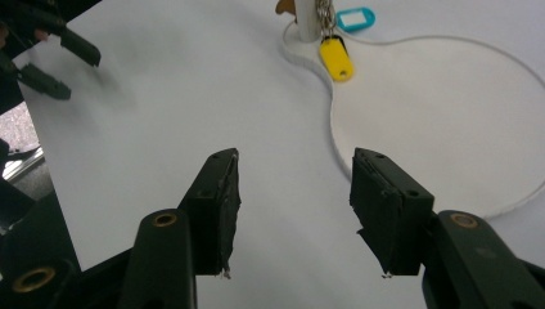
- What's the camera depth reading for the yellow tag near (336, 58)? Answer in a sentence.
- The camera is 26.6 cm from the yellow tag near (336, 58).
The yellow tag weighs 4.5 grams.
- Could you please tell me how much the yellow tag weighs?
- The yellow tag weighs 4.5 grams.
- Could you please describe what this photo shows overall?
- A pair of dark gripper jaws reaches in from the bottom of the view over a pale tabletop. Beyond them is a flat white piece with a rounded outline, with a yellow tag and a teal tag hanging by its narrow end. Part of another dark gripper is visible at the upper left.
- i need the depth for the surface at (419, 171)
Answer in a sentence.
- The surface at (419, 171) sits about 21.7 cm away.
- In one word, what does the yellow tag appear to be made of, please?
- Plastic
- Is the blue tag near (355, 18) farther from the camera than the surface at (390, 285), or is it the other way around? Tell me briefly.
- The blue tag near (355, 18), I'd say.
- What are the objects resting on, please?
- They are on a plain white or light grey tabletop.
